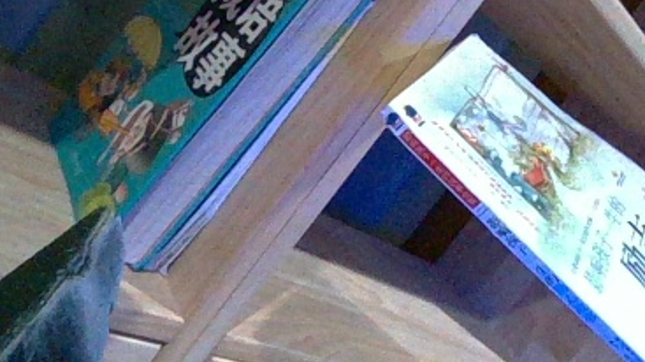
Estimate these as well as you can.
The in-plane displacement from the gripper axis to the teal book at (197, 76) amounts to 0.095 m left and 0.143 m down.
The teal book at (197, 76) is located 0.354 m from the end effector's fingertips.
